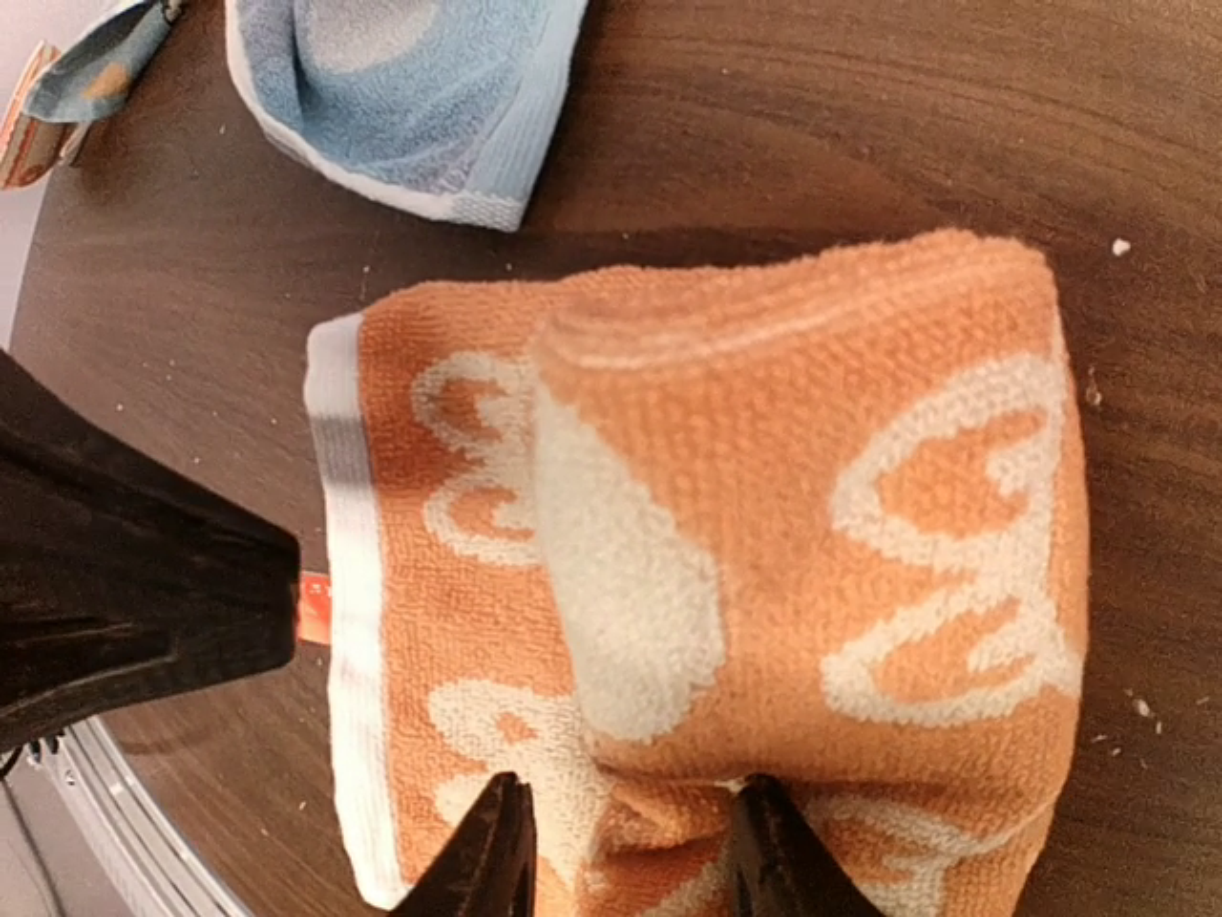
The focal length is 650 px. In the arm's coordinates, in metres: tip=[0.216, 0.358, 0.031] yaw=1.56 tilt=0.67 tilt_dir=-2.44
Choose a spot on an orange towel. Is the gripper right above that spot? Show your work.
Orange towel: pixel (676, 533)
Spot straight below the gripper: (631, 801)
Error right in the image ≈ 0.018 m
Error up in the image ≈ 0.044 m
Image right, in the arm's axes = (cos(yaw), sin(yaw)) = (cos(1.56), sin(1.56)) = (0.011, 1.000)
Image up, in the arm's axes = (-sin(yaw), cos(yaw)) = (-1.000, 0.011)
Move = error right · image right + error up · image up = 0.018 · (0.011, 1.000) + 0.044 · (-1.000, 0.011) = (-0.044, 0.018) m
Target = tip + move = (0.216, 0.358) + (-0.044, 0.018) = (0.172, 0.376) m
Distance to move = √((-0.044)² + 0.018²) = 0.048 m
Lined up (within 0.02 m)? 0.048 ≥ 0.02, so no
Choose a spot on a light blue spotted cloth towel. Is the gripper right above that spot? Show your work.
Light blue spotted cloth towel: pixel (422, 104)
Spot straight below the gripper: (631, 801)
Error right in the image ≈ -0.061 m
Error up in the image ≈ 0.147 m
Image right, in the arm's axes = (cos(yaw), sin(yaw)) = (cos(1.56), sin(1.56)) = (0.011, 1.000)
Image up, in the arm's axes = (-sin(yaw), cos(yaw)) = (-1.000, 0.011)
Move = error right · image right + error up · image up = -0.061 · (0.011, 1.000) + 0.147 · (-1.000, 0.011) = (-0.148, -0.059) m
Target = tip + move = (0.216, 0.358) + (-0.148, -0.059) = (0.068, 0.299) m
Distance to move = √((-0.148)² + (-0.059)²) = 0.159 m
Lined up (within 0.02 m)? 0.159 ≥ 0.02, so no
